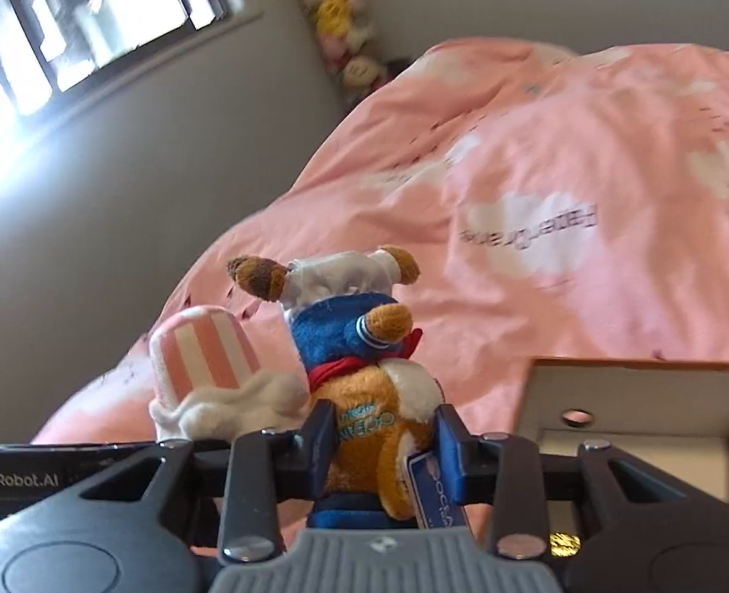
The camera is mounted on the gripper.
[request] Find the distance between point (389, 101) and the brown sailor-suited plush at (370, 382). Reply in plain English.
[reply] 32.2in or so.
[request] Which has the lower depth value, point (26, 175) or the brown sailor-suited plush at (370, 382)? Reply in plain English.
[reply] The brown sailor-suited plush at (370, 382) is closest.
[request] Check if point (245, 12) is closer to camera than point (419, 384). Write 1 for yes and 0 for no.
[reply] 0
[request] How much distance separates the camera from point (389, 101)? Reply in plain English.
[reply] It's about 33.4in away.
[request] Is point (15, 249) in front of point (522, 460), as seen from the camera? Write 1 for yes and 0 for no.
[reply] 0
